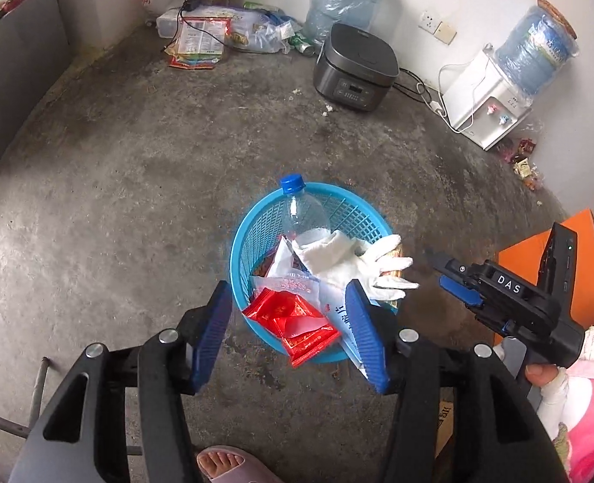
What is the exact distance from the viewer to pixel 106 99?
0.562 metres

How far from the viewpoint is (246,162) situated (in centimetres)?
61.8

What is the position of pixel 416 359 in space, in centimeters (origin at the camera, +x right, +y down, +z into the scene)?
(3.8, 3.8, 7.1)

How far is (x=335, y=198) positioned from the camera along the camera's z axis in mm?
404

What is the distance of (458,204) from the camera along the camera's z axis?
0.791m

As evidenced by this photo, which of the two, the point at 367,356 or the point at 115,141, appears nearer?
the point at 367,356

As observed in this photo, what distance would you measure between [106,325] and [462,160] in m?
1.277

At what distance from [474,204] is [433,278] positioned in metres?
0.406

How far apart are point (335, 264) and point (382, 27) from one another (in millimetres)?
1131

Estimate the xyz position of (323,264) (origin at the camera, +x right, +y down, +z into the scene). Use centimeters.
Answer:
(3.8, 3.3, 37.4)

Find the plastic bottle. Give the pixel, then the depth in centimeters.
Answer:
[303, 213], 36.1 centimeters

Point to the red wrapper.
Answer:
(295, 326)

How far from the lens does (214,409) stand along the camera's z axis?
0.436 metres

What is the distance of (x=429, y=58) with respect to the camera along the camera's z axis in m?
0.896

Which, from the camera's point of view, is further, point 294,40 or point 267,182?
point 294,40

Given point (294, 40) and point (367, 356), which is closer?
point (367, 356)

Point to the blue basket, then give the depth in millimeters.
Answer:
(246, 232), 337 millimeters

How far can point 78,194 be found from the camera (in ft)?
1.555

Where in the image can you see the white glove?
(357,260)

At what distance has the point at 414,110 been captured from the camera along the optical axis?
0.897 m

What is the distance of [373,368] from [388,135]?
85.8cm
